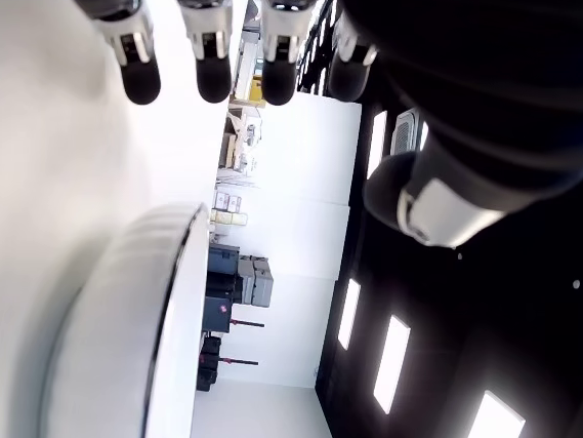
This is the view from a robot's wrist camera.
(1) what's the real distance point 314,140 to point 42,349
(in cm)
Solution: Around 404.6 centimeters
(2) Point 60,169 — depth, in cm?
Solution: Around 9.1 centimeters
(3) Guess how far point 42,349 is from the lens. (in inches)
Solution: Around 3.3 inches
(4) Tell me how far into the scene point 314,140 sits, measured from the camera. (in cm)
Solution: Around 404.5 centimeters
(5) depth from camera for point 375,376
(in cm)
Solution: Around 323.6 centimeters
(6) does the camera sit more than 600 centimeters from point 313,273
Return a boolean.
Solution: False
